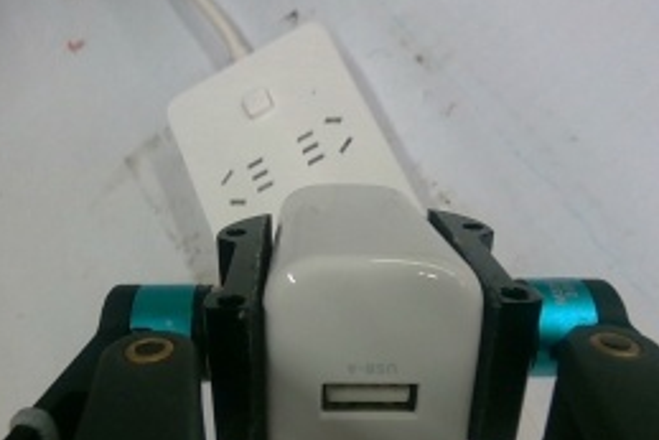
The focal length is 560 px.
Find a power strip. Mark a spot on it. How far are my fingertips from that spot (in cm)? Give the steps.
Where the fingertips would meet: pixel (348, 321), depth ≈ 11.2 cm
Power strip: pixel (273, 123), depth ≈ 25.3 cm
Ahead = object depth − fingertip depth = 25.3 − 11.2 = 14.1 cm
Right of the fingertips ≈ -2.3 cm
Down from the fingertips ≈ -8.2 cm
Distance = √(ahead² + right² + down²) = √(14.1² + (-2.3)² + (-8.2)²) = 16.5 cm
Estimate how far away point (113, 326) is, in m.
0.089
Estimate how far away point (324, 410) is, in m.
0.086
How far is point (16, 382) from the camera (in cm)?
29.3
